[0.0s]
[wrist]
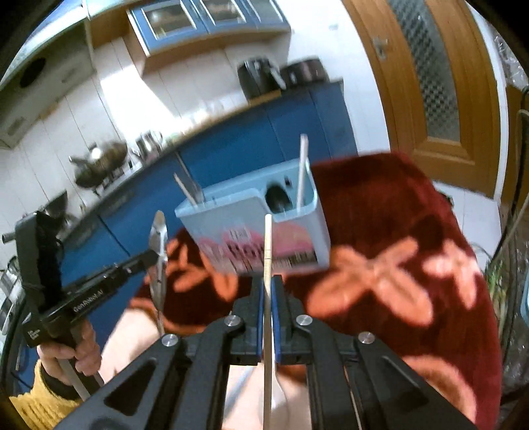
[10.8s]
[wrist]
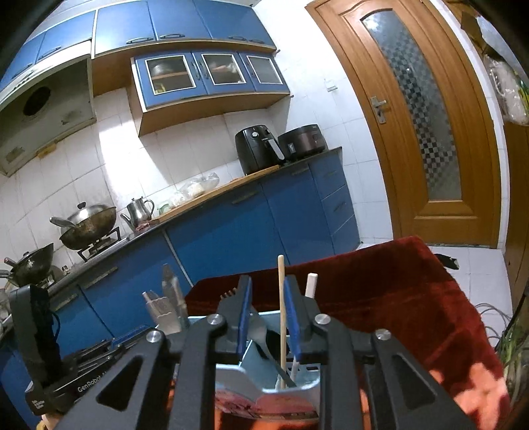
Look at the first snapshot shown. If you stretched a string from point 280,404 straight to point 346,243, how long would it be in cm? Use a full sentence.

distance from point 280,404 to point 346,243 is roughly 22.1 cm

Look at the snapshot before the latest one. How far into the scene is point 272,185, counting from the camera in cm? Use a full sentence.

Point 272,185 lies at roughly 25.7 cm from the camera.

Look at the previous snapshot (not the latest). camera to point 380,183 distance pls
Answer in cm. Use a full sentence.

The distance between the lens and point 380,183 is 31.4 cm.

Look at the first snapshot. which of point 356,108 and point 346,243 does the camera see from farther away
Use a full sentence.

Of the pair point 356,108 and point 346,243, the one farther out is point 356,108.

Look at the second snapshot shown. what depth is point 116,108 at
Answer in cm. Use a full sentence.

The distance between the camera and point 116,108 comes out to 83.4 cm.

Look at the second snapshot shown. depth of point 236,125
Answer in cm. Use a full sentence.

From the lens, point 236,125 is about 137.8 cm away.

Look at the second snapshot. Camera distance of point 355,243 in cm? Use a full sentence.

Relative to the camera, point 355,243 sits at a depth of 148.1 cm.

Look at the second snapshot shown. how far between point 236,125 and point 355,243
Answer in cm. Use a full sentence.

A straight line from point 236,125 to point 355,243 would be 128.5 cm long.

